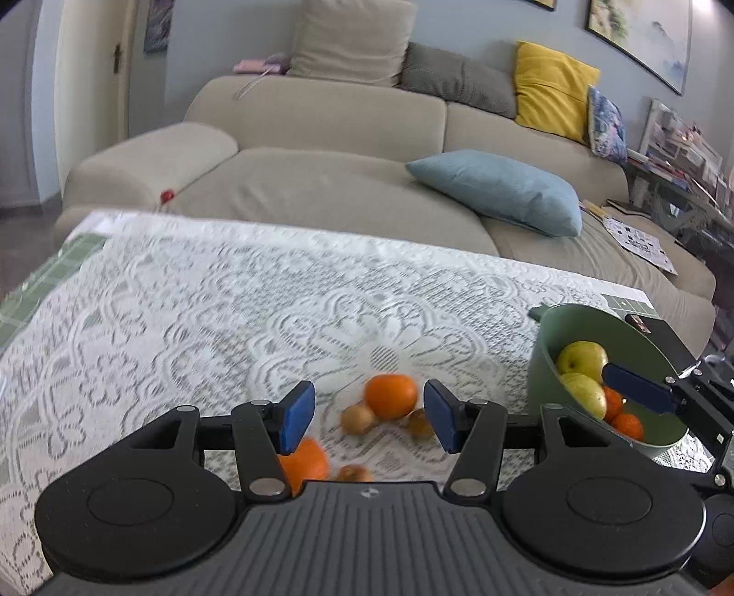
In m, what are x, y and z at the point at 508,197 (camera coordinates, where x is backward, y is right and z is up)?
(-0.719, 0.323, 0.251)

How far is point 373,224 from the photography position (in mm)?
620

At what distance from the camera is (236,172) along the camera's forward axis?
2.447 ft

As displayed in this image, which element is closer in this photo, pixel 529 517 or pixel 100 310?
pixel 529 517

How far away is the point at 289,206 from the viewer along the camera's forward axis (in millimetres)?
626

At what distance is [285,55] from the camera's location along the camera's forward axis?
105.2cm

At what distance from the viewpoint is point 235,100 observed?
3.365 feet

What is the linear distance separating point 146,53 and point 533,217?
2858 mm

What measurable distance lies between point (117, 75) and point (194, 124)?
6.306ft

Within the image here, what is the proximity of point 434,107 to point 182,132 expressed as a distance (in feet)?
2.926

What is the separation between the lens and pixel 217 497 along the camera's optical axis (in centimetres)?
5.4

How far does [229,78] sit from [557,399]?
4.662 feet

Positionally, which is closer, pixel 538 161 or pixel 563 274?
pixel 563 274

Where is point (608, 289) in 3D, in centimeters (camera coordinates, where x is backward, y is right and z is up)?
(-58.9, 50.2, 3.5)

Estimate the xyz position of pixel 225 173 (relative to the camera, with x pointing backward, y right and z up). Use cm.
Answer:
(-74.6, -35.1, 32.8)

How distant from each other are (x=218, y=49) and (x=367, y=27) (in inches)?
24.97

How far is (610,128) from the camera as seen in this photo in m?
1.083

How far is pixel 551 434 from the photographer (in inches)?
2.96

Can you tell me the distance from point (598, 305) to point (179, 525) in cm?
65.6

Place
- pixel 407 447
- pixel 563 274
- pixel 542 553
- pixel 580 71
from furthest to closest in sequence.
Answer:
pixel 580 71 > pixel 563 274 > pixel 407 447 > pixel 542 553

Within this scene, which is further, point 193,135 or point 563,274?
point 193,135

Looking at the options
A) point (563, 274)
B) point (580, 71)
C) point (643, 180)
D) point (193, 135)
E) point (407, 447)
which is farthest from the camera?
point (643, 180)

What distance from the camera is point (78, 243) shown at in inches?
16.44
